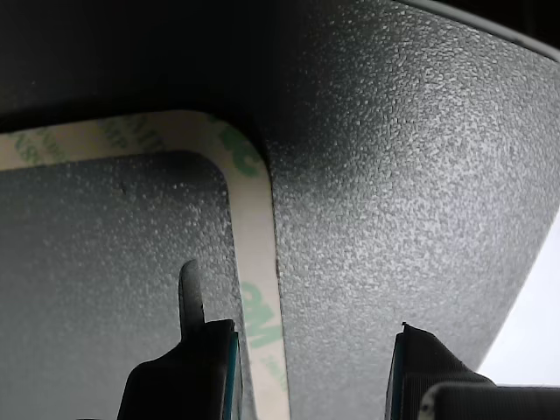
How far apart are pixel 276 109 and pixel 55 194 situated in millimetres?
65

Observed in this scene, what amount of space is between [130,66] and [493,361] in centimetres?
14.7

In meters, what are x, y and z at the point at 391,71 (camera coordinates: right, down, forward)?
(0.025, -0.038, 0.144)

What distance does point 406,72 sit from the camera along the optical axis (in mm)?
144

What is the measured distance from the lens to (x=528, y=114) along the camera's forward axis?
150mm

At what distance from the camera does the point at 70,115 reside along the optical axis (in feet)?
0.477

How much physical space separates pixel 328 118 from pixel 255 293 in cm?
5.4

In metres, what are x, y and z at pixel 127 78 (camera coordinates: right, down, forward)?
(-0.041, -0.036, 0.142)

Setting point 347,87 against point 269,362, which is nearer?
point 347,87

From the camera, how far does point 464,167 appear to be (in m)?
0.156

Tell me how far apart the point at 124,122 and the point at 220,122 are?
0.025m

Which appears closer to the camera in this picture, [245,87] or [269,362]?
[245,87]

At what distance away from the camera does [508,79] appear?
14.5cm

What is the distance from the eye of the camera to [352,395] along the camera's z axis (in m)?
0.193

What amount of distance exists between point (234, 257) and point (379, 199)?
4.2cm

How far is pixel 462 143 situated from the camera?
0.503 feet

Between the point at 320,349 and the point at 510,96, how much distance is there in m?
0.094

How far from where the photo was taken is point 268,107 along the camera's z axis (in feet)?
0.483

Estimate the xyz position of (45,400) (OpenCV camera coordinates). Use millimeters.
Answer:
(-88, 64, 192)

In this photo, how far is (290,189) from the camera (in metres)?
0.158
